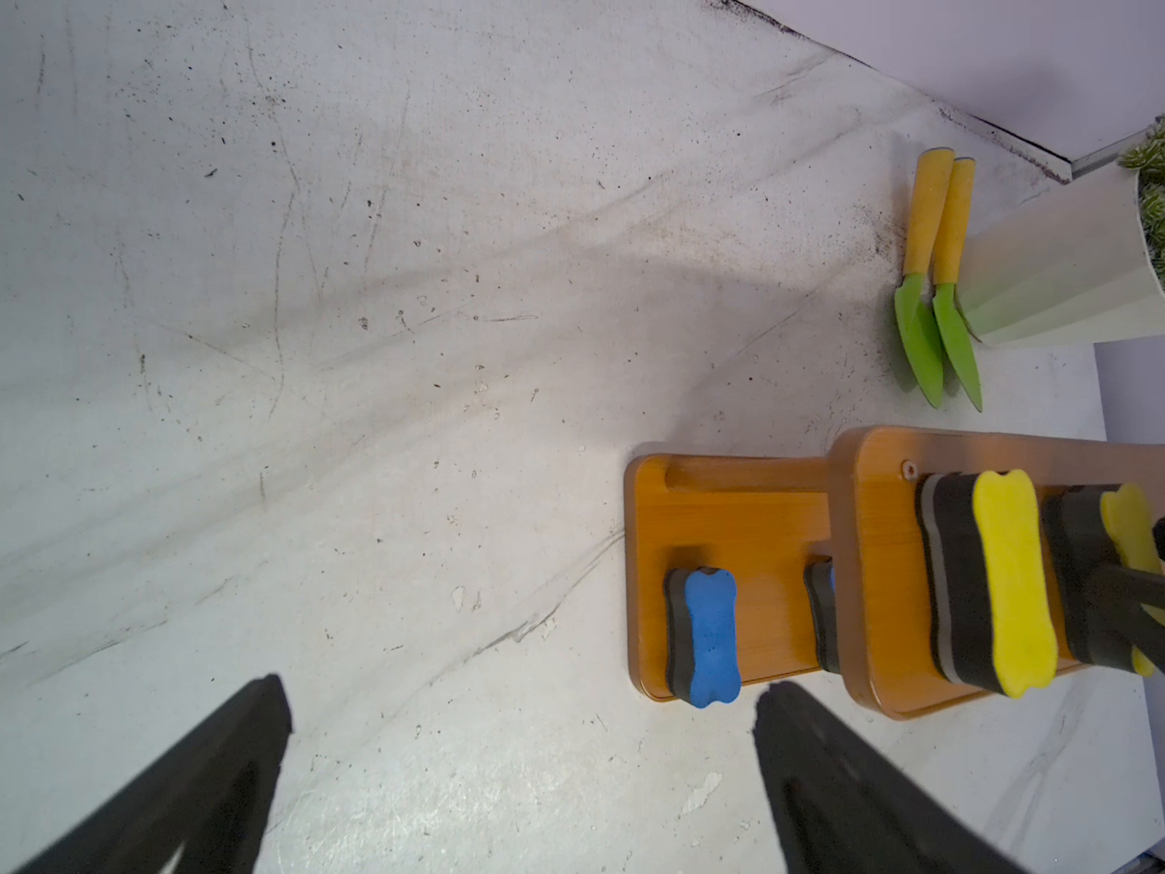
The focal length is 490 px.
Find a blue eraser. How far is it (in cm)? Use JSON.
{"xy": [703, 650], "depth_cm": 27.6}
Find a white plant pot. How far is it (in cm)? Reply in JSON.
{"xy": [1057, 283], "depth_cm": 39.5}
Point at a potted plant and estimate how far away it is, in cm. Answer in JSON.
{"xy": [1110, 259], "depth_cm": 36.5}
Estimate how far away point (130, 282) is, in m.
0.219
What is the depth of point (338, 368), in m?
0.249
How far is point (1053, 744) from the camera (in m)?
0.453
